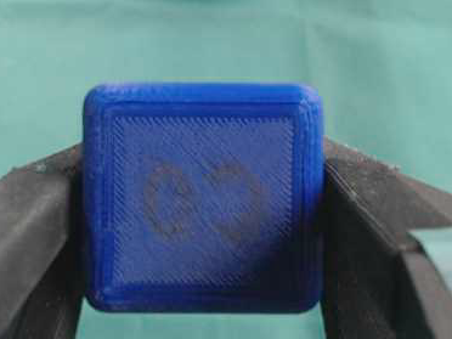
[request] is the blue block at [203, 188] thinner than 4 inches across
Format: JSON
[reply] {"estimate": true}
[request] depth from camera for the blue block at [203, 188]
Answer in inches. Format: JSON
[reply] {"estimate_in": 5.4}
